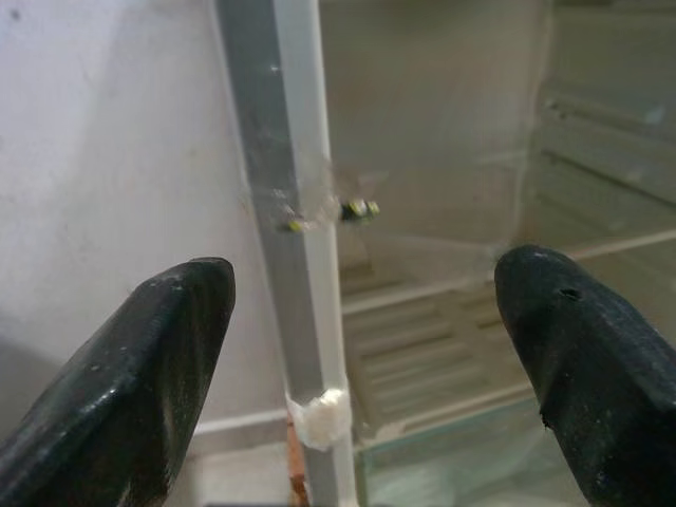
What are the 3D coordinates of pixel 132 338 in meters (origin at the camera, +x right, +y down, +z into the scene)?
(-0.030, 0.012, 0.062)

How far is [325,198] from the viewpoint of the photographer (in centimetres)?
18.9

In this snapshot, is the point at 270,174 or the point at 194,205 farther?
the point at 194,205

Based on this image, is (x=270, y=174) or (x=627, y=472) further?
(x=270, y=174)

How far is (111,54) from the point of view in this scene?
52.6cm

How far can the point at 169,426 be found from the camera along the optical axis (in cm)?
6.7

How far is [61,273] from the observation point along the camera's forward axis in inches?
26.18

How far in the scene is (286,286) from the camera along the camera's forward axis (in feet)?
0.671

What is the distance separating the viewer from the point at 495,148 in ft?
1.903

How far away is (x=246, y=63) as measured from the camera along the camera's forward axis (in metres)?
0.151

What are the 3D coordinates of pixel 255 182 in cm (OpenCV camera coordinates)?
(-3.5, -2.9, 17.4)

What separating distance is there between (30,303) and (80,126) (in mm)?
319

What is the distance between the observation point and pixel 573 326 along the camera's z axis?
0.070m

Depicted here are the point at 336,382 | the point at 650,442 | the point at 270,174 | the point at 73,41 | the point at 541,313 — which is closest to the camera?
the point at 650,442

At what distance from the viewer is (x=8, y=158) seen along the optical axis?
1.863 ft

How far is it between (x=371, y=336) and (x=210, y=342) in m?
0.458

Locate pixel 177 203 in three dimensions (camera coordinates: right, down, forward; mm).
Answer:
(-245, -75, 639)

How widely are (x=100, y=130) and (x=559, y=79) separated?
60.3 cm

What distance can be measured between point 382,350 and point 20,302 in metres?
0.591

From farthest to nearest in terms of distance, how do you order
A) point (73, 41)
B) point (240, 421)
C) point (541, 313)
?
point (240, 421) → point (73, 41) → point (541, 313)

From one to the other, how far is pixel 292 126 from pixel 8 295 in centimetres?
72.2
